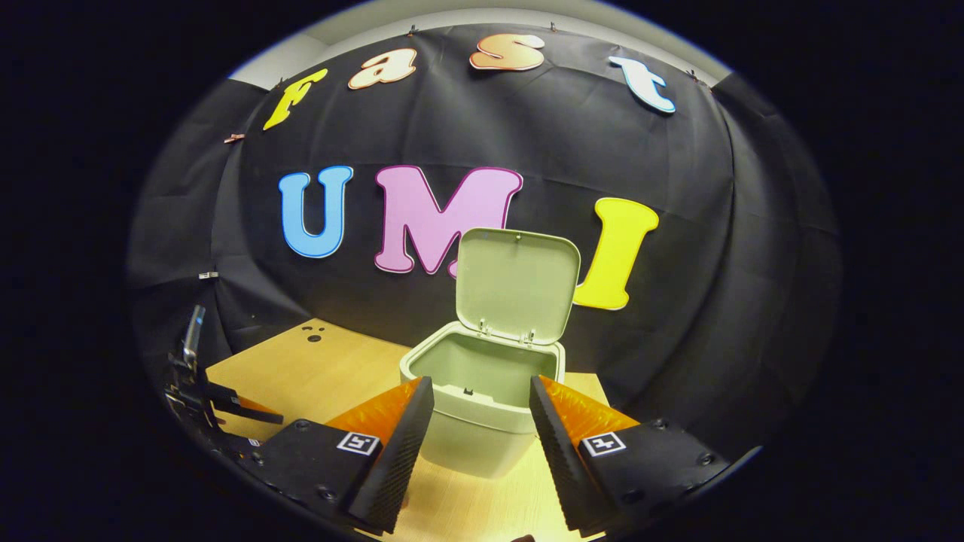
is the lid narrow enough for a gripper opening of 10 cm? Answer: Nope.
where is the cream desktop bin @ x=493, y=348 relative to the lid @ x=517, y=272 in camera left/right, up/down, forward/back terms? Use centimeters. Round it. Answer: 3 cm left / 15 cm down / 5 cm forward.
